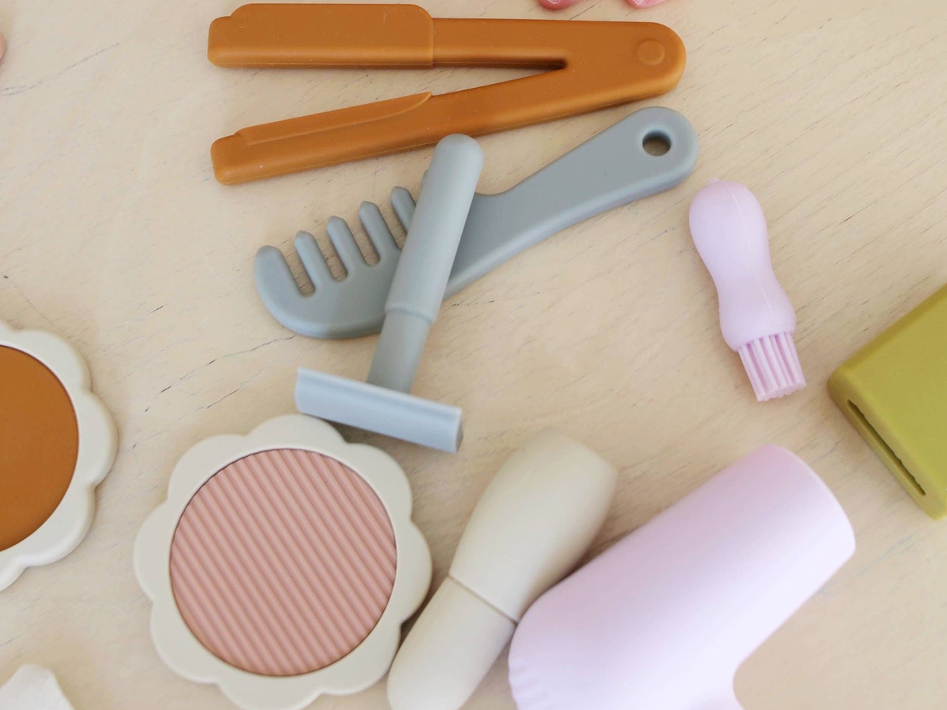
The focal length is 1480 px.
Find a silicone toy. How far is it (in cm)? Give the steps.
Pixel: (425, 42)
Endpoints: (213, 61), (686, 56)
Size in the image = √((686 − 213)² + (61 − 56)²) = 473 px
Physical size ≈ 15.5 cm
Distance from the camera = focal length × physical size / size in the image = 1480 × 15.5 / 473 = 48.5 cm
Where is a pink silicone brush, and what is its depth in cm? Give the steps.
Pixel: (748, 286)
Endpoints: (712, 179), (782, 396)
Size in the image = √((782 − 712)² + (396 − 179)²) = 228 px
Physical size ≈ 6.9 cm
Distance from the camera = focal length × physical size / size in the image = 1480 × 6.9 / 228 = 44.8 cm
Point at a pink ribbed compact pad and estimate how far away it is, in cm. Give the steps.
Pixel: (282, 562)
Endpoints: (211, 652), (355, 474)
Size in the image = √((355 − 211)² + (652 − 474)²) = 229 px
Physical size ≈ 6.5 cm
Distance from the camera = focal length × physical size / size in the image = 1480 × 6.5 / 229 = 42.0 cm
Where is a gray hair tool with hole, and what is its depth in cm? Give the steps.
Pixel: (487, 224)
Endpoints: (266, 307), (695, 137)
Size in the image = √((695 − 266)² + (307 − 137)²) = 461 px
Physical size ≈ 14.5 cm
Distance from the camera = focal length × physical size / size in the image = 1480 × 14.5 / 461 = 46.6 cm
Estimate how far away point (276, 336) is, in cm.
45.7
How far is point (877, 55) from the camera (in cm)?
49.8
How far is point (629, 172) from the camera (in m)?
0.47
